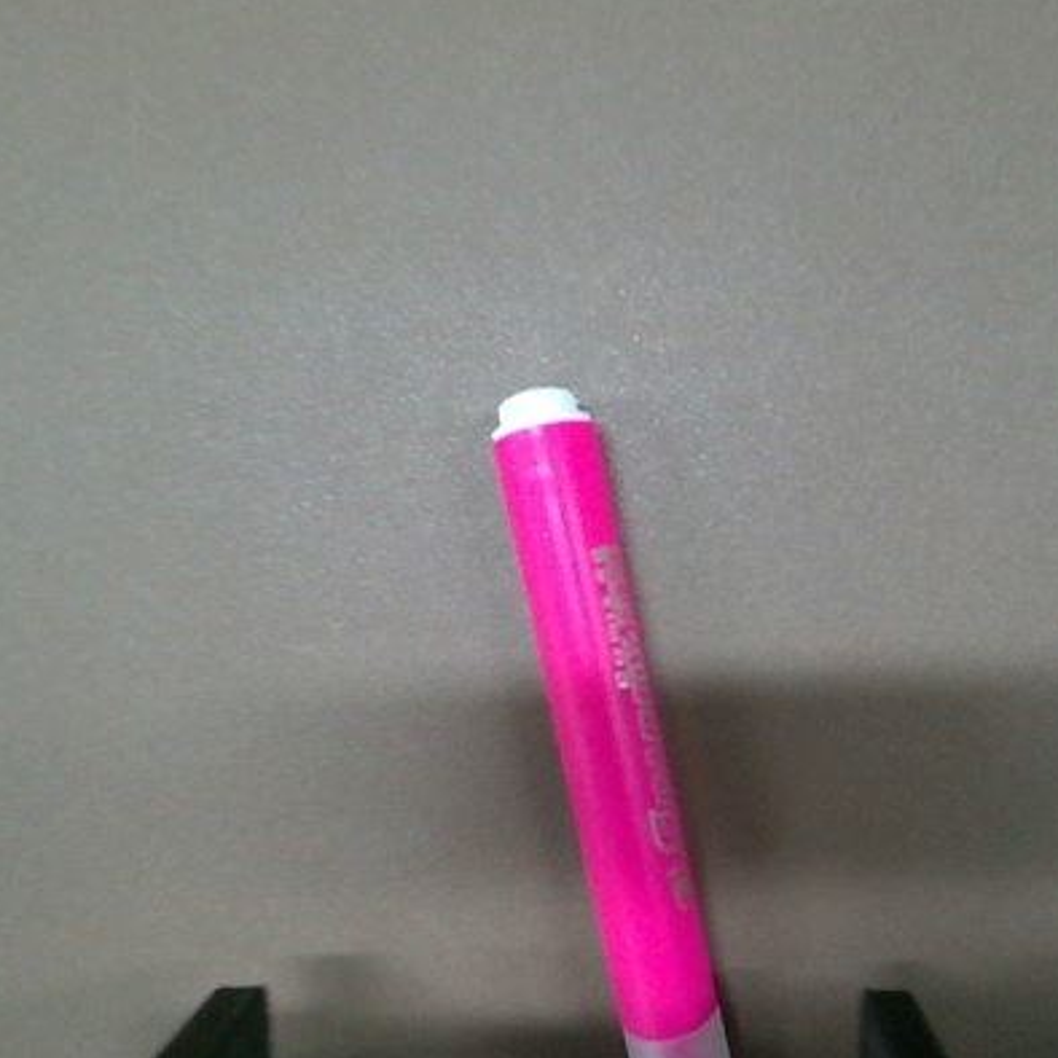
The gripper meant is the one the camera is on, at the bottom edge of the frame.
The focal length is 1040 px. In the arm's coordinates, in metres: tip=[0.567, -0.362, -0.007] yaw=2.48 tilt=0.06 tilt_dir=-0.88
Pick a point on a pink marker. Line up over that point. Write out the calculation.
Pink marker: at (549, 449)
Spot straight below the gripper: (566, 1017)
Error right in the image ≈ 0.001 m
Error up in the image ≈ 0.088 m
Image right, in the arm's axes = (cos(yaw), sin(yaw)) = (cos(2.48), sin(2.48)) = (-0.789, 0.614)
Image up, in the arm's axes = (-sin(yaw), cos(yaw)) = (-0.614, -0.789)
Move = error right * image right + error up * image up = 0.001 * (-0.789, 0.614) + 0.088 * (-0.614, -0.789) = (-0.055, -0.069) m
New position = tip + move = (0.567, -0.362) + (-0.055, -0.069) = (0.512, -0.431) m
Distance to move = sqrt((-0.055)^2 + (-0.069)^2) = 0.088 m
Lined up already (within 0.02 m)? 0.088 >= 0.02, so no
